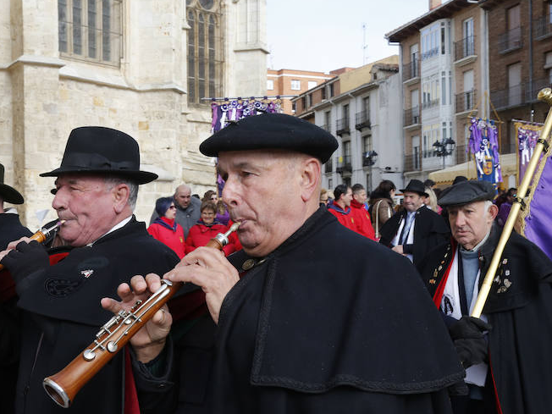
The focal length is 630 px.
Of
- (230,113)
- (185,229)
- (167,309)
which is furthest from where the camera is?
(230,113)

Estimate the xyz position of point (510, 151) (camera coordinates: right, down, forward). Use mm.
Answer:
(11914, -2809, 32525)

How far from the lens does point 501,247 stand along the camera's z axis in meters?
3.38

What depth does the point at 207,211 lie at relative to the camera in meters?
8.38

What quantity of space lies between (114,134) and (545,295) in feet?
8.08

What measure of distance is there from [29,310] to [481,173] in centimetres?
1729

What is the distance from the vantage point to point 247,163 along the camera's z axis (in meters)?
1.86

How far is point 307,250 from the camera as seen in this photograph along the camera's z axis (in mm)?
1843

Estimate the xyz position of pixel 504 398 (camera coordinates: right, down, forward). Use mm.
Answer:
(1193, 1002, 3353)

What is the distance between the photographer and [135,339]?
6.78 ft

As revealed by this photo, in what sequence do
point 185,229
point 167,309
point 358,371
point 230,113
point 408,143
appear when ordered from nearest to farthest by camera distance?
point 358,371 → point 167,309 → point 185,229 → point 230,113 → point 408,143

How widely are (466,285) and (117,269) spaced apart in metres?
2.16

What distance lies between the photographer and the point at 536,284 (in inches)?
138

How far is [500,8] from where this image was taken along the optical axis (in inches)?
1336

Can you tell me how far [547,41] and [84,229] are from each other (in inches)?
1291

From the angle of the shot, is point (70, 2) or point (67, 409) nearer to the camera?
point (67, 409)

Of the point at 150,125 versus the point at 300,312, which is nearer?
the point at 300,312

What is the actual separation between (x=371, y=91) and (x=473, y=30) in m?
10.6

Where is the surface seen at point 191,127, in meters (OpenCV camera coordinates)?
(-2.92, -2.76, 21.62)

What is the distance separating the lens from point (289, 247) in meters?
1.87

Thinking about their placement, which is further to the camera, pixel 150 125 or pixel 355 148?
pixel 355 148

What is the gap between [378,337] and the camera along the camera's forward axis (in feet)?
5.50

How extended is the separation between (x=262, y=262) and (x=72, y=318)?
864mm
